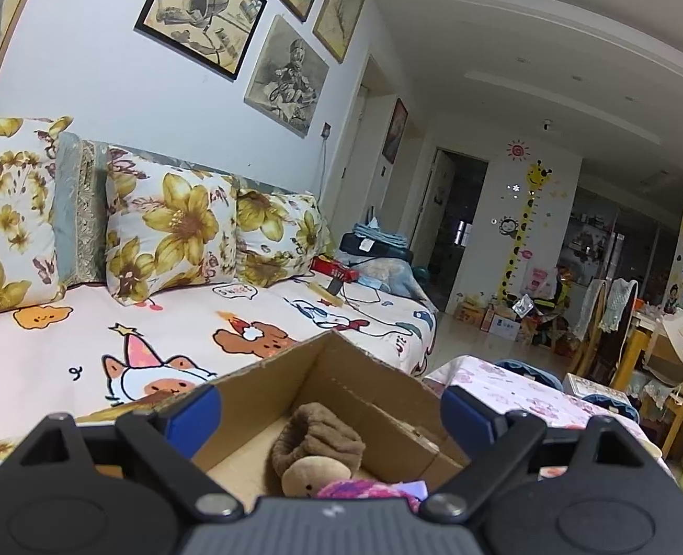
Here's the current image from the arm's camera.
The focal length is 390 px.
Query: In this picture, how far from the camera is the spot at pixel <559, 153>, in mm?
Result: From where the picture was taken, the spot at pixel <559, 153> is about 3618 mm away.
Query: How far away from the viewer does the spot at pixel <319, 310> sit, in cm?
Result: Relative to the camera, the spot at pixel <319, 310> sits at a depth of 132.0 cm.
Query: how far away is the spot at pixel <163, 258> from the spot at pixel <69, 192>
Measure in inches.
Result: Straight-line distance, the spot at pixel <69, 192> to the spot at pixel <163, 258>: 11.6 in.
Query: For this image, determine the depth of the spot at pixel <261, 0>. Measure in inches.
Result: In camera coordinates, the spot at pixel <261, 0> has a depth of 48.1 in.
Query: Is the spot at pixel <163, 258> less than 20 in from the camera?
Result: No
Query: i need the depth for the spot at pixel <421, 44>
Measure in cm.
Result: The spot at pixel <421, 44> appears at a camera distance of 255.7 cm.
